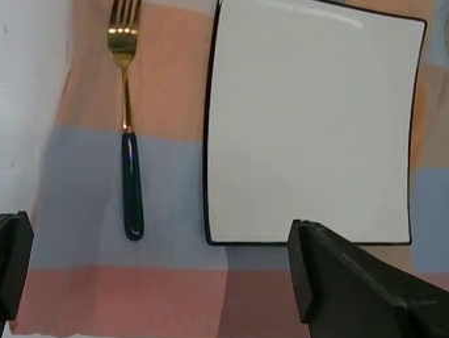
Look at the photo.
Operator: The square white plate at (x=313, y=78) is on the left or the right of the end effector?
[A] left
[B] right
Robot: [B] right
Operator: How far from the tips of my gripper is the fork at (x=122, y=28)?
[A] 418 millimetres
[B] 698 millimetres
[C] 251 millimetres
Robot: [C] 251 millimetres
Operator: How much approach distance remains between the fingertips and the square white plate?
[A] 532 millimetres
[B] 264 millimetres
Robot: [B] 264 millimetres
